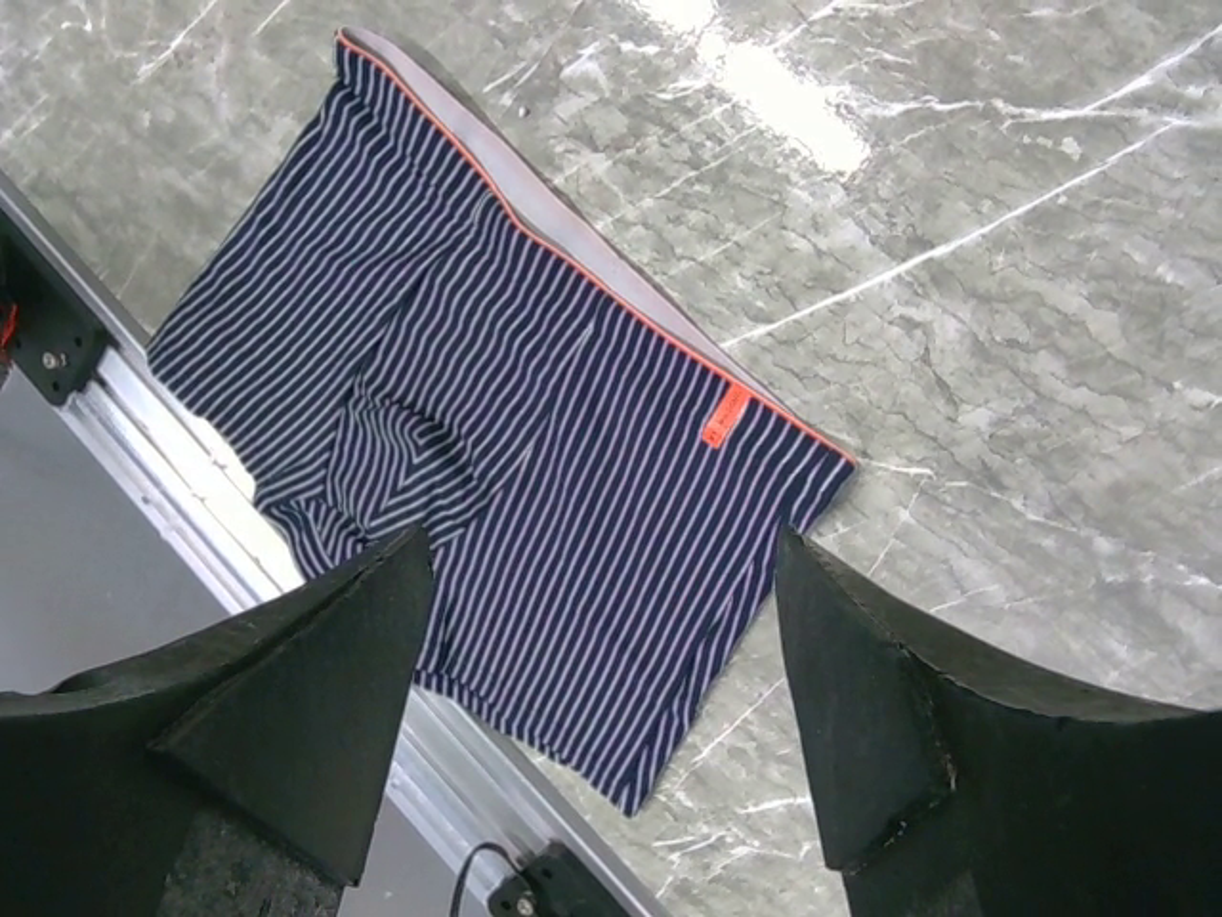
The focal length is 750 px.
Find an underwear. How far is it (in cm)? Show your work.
Position in the image: (405, 358)
Endpoints: (246, 214), (728, 657)
Size in pixels = √((728 − 246)² + (657 − 214)²) = 655 px
True size ≈ 34.9 cm
Distance = focal length × true size / size in pixels = 750 × 34.9 / 655 = 40.0 cm
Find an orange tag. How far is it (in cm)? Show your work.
Position in the image: (736, 400)
Endpoints: (710, 443), (743, 387)
Size in pixels = √((743 − 710)² + (443 − 387)²) = 65 px
True size ≈ 2.9 cm
Distance = focal length × true size / size in pixels = 750 × 2.9 / 65 = 33.5 cm
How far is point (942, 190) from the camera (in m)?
0.298
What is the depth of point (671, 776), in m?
0.390
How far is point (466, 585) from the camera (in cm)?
40.6
